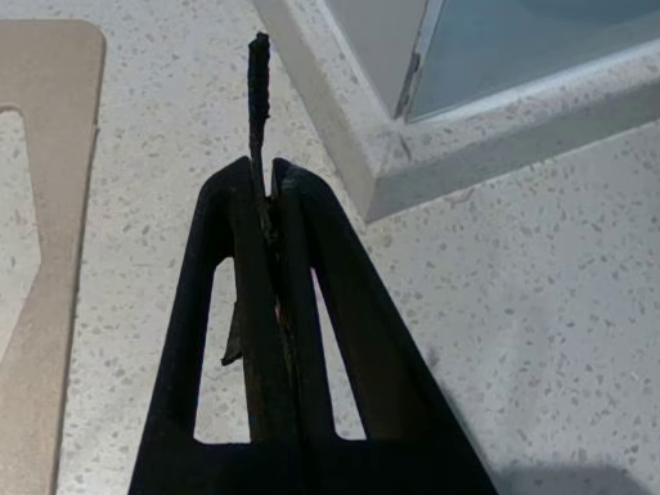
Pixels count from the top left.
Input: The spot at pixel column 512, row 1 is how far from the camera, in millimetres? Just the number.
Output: 309
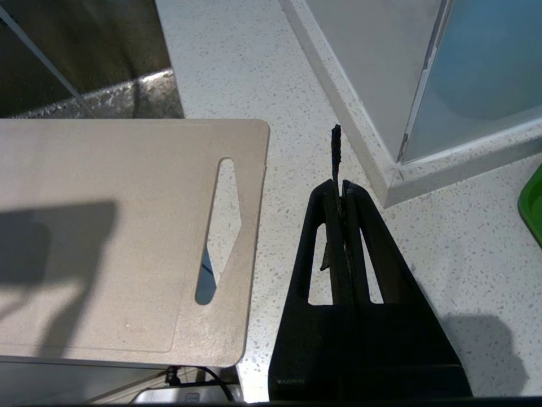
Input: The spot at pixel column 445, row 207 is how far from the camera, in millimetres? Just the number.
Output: 380
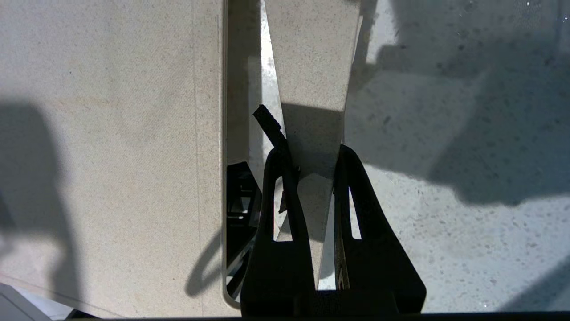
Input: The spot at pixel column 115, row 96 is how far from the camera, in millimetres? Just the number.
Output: 174
